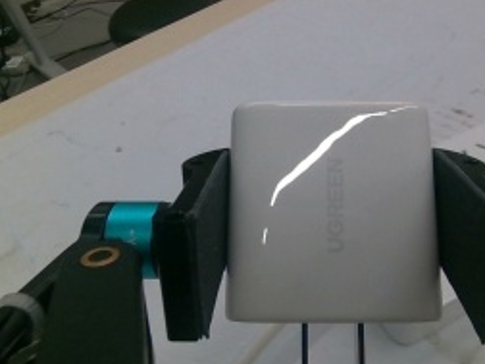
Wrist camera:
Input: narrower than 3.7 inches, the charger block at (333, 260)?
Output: yes
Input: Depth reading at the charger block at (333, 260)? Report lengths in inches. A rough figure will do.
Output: approx. 3 inches
